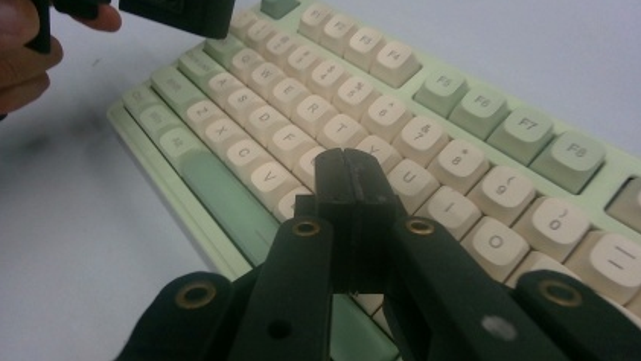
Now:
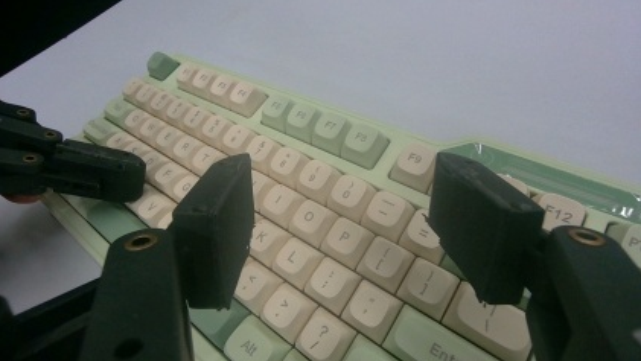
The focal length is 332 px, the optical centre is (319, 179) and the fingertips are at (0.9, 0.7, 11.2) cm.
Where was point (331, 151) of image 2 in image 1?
[515, 157]
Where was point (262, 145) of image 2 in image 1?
[426, 129]
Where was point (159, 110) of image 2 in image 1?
[277, 55]
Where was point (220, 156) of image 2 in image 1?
[362, 131]
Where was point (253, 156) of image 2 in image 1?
[412, 141]
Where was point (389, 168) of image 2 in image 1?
[606, 198]
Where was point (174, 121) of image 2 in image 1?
[296, 72]
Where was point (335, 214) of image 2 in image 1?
[531, 246]
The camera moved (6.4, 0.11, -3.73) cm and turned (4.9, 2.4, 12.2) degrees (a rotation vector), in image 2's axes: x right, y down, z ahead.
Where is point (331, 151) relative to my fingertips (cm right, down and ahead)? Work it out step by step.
Match in image 1: (515, 157)
Lens distortion: small
With the camera's turn undone = (515, 157) rotated by (-4.9, -2.4, -12.2) degrees = (490, 147)
Disparity in x = 490 - 331 = 159 px
Pixels from centre = 490 - 319 = 171 px
Depth = (focal length * move right - pixels from centre * move ahead) / disparity = (332 * 6.4 - 171 * (-3.73)) / 159 = (2124.8 - (-637.83)) / 159 = 2762.63 / 159 = 17.4 cm
Right of the camera = (x - centre x) * depth / focal length = (331 - 319) * 17.4 / 332 = 0.6 cm
Down from the camera = (y - centre y) * depth / focal length = (151 - 179) * 17.4 / 332 = -1.5 cm
Offset = (right, down, depth) - fingertips = (0.6, -1.5, 17.4) - (0.9, 0.7, 11.2) = (-0.3, -2.2, 6.2) cm
Would closing now pinch that exact spot? no
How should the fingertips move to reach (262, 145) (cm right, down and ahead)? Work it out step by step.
Match in image 1: (426, 129)
Lens distortion: small
With the camera's turn undone = (426, 129) rotated by (-4.9, -2.4, -12.2) degrees = (400, 139)
Disparity in x = 400 - 262 = 138 px
Pixels from centre = 400 - 319 = 81 px
Depth = (focal length * move right - pixels from centre * move ahead) / disparity = (332 * 6.4 - 81 * (-3.73)) / 138 = (2124.8 - (-302.13)) / 138 = 2426.93 / 138 = 17.6 cm
Right of the camera = (x - centre x) * depth / focal length = (262 - 319) * 17.6 / 332 = -3.0 cm
Down from the camera = (y - centre y) * depth / focal length = (145 - 179) * 17.6 / 332 = -1.8 cm
Offset = (right, down, depth) - fingertips = (-3.0, -1.8, 17.6) - (0.9, 0.7, 11.2) = (-3.9, -2.5, 6.4) cm
Would closing now pinch that exact spot? no
